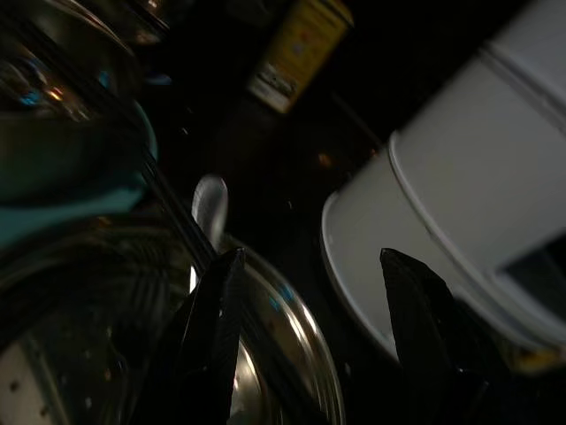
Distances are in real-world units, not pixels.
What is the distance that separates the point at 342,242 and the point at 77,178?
8.28 inches

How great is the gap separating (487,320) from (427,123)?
15.6cm

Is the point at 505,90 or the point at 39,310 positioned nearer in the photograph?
the point at 39,310

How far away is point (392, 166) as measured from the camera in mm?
303

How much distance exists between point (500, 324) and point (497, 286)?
34 mm

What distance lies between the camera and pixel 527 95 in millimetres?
223

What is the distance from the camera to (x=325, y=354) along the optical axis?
0.694 feet

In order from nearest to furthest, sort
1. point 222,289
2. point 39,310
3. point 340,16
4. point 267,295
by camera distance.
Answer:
point 222,289 < point 39,310 < point 267,295 < point 340,16

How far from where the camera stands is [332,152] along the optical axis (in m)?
0.514

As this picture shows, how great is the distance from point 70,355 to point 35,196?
0.317 ft

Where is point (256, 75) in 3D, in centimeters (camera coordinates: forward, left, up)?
(44.9, 3.4, 16.6)

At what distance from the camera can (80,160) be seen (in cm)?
20.6

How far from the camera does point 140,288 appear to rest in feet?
0.579

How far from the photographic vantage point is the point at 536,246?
223 millimetres

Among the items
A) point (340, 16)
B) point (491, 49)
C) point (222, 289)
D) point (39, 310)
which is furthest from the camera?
point (340, 16)

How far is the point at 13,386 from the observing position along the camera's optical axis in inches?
5.45

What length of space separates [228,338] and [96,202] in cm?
17.0

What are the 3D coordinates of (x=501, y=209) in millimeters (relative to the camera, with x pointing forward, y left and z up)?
(228, -140, -1)

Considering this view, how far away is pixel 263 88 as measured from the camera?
0.458 m

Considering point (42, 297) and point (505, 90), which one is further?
point (505, 90)

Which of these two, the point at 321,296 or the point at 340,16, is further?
the point at 340,16

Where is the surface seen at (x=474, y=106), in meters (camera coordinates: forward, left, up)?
(0.253, -0.136, 0.072)

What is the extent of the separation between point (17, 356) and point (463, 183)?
0.861 feet
